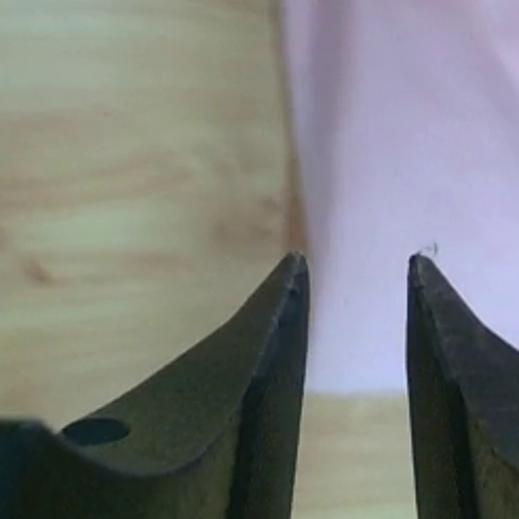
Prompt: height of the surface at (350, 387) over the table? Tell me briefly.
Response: It's 0 millimeters up.

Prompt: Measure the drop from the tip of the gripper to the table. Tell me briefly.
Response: I'd estimate 104 millimeters.

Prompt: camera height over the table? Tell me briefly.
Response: It's 216 millimeters up.

